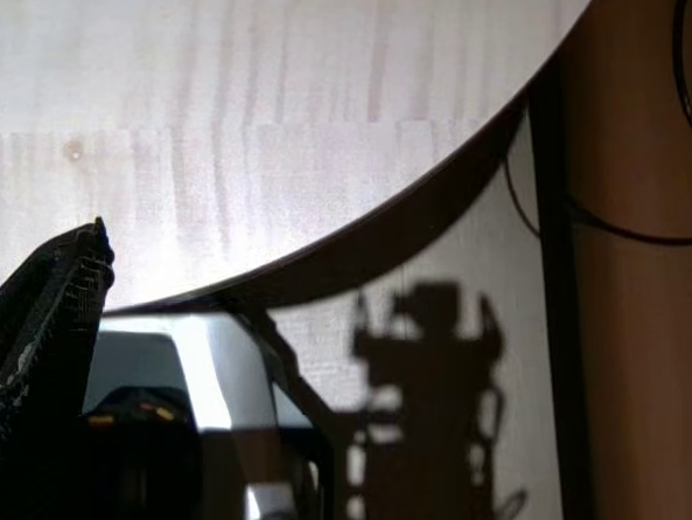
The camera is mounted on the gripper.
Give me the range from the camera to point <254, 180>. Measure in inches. About 12.0 inches.
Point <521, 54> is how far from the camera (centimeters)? It's roughly 29.9 centimeters from the lens.
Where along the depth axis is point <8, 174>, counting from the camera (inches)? About 12.2 inches from the camera.
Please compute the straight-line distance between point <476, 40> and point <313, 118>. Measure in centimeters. Best guess: 7.2 centimeters.
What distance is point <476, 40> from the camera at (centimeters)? Roughly 30.1 centimeters from the viewpoint.
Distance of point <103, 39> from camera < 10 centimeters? no
